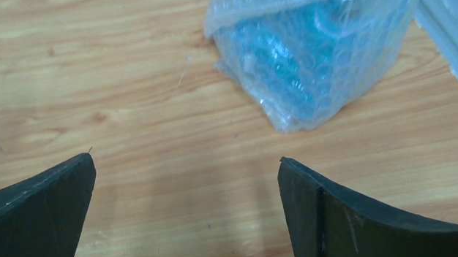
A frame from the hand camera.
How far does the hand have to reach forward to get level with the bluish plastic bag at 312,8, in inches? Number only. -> 2.5
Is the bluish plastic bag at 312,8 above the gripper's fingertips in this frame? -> yes
